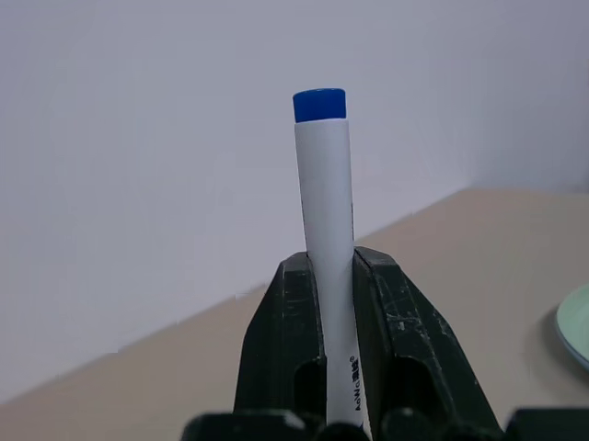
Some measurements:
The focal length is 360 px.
By my estimate, the surface at <572, 296> is 38.7 centimetres from the camera.
Measured from the camera, the surface at <34, 356> is 51.9 centimetres away.
In the comparison between the surface at <341, 361> and the surface at <12, 348>, the closer to the camera is the surface at <341, 361>.
Along the depth axis, the surface at <214, 406> lies beyond the surface at <309, 155> by 30.2 centimetres.
In the real scene, the surface at <341, 361> and the surface at <214, 406> are separated by 35.0 centimetres, point to point.
